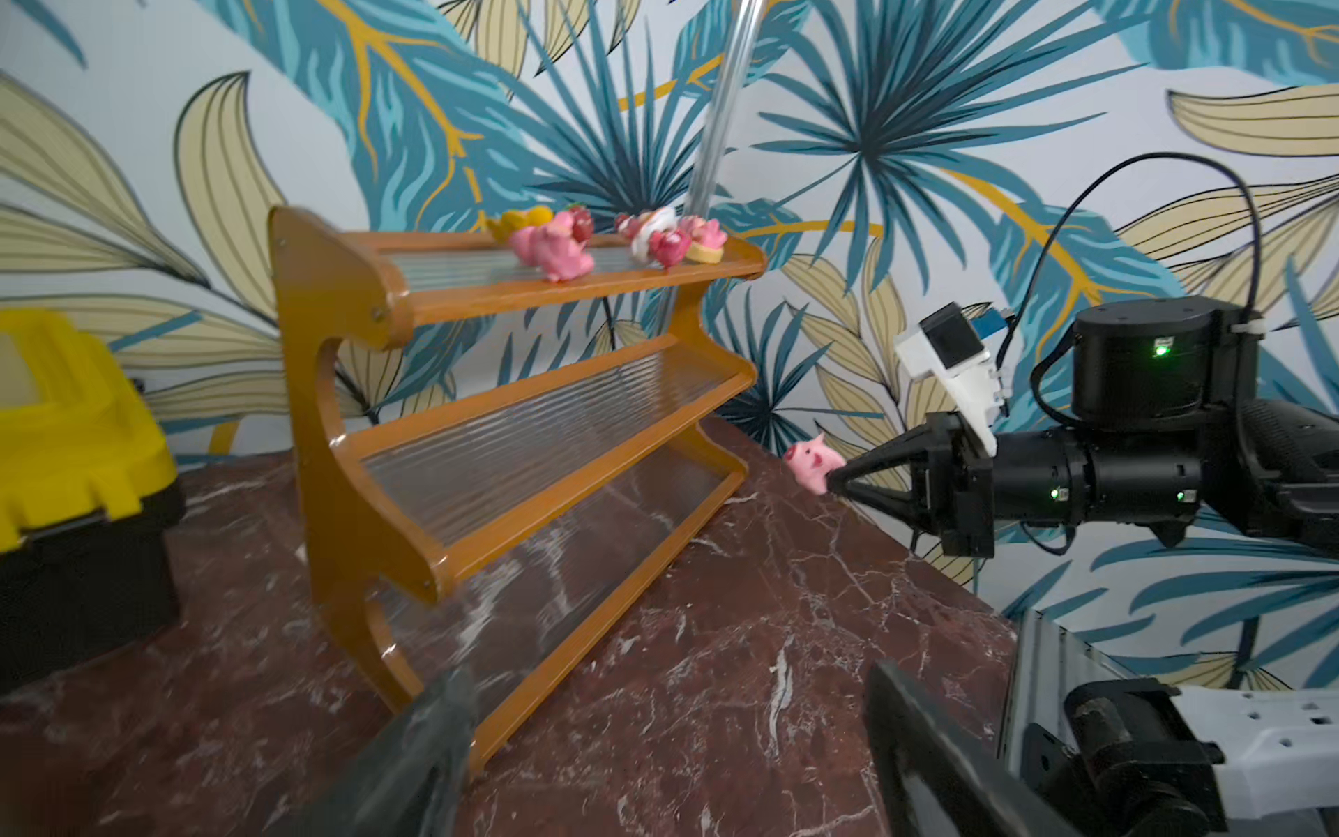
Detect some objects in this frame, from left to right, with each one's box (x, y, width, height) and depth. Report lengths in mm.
orange shelf rack: [270, 207, 496, 562], 310 mm
yellow toy: [485, 204, 69, 42], 301 mm

